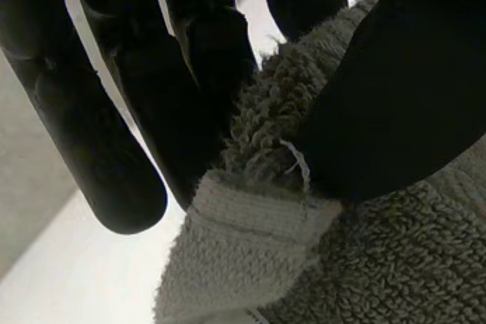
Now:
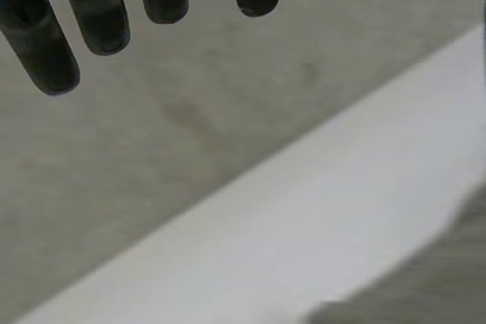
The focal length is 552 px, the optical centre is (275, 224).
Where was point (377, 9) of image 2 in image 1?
out of view
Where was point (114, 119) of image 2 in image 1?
out of view
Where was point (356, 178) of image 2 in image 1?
out of view
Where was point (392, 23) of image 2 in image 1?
out of view
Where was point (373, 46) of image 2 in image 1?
out of view
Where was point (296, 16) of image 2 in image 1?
out of view
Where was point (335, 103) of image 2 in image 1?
out of view
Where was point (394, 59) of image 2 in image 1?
out of view
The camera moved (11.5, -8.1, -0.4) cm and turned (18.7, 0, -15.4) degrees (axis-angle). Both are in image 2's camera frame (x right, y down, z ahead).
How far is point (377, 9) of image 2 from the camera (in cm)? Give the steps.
Same point in image 1: out of view, so can't triangulate
Estimated depth ≈ 75.4 cm
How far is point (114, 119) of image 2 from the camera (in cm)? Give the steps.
Same point in image 1: out of view, so can't triangulate
Estimated depth ≈ 63.7 cm
